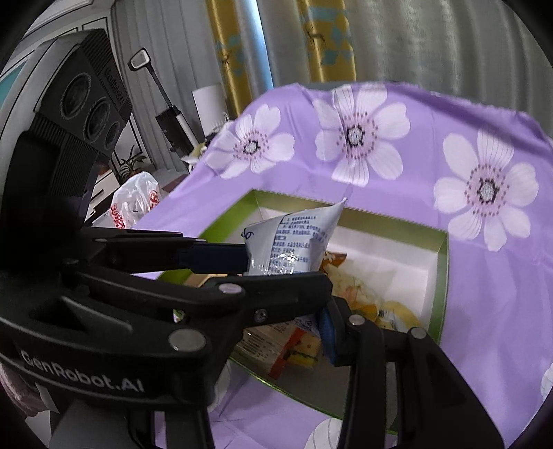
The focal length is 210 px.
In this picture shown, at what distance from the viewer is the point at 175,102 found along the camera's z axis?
1264 mm

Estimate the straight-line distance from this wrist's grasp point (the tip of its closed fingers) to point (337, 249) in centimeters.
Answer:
16.6

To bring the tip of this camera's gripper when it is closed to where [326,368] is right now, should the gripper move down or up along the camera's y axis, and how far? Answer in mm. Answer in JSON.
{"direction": "down", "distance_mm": 97}

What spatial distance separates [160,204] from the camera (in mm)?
467

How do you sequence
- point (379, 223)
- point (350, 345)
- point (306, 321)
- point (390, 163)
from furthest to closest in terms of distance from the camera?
point (390, 163), point (379, 223), point (306, 321), point (350, 345)

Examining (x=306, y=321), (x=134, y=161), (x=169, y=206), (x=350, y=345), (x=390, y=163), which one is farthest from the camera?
(x=134, y=161)

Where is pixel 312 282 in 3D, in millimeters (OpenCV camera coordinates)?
(14, 22, 80)

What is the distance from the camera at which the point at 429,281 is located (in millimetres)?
196

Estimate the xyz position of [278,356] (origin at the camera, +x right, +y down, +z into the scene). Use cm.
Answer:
(0.0, 10.4, 14.4)

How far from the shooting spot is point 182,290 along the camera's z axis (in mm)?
51

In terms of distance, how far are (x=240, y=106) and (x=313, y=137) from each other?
771 millimetres

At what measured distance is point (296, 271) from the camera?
94 mm

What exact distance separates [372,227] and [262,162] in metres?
0.365

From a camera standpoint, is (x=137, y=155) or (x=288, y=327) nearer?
(x=288, y=327)

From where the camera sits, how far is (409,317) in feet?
0.469

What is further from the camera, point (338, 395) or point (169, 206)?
point (169, 206)

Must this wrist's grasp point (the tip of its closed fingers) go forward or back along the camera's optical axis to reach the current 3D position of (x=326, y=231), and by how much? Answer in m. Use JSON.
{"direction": "back", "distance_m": 0.026}

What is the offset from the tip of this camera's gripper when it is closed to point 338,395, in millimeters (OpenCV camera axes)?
(54, 117, 10)

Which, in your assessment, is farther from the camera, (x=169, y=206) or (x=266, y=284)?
(x=169, y=206)

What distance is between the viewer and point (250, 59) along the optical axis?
756 millimetres

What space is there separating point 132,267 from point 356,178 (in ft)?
1.414

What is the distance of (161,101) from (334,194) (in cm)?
172.0

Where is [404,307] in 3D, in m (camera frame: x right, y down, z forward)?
(0.112, 0.073, 0.154)

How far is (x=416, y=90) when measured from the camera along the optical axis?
0.266 metres

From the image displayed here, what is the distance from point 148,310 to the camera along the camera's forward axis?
0.045 meters

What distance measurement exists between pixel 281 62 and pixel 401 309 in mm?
993

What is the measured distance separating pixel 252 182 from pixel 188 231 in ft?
0.568
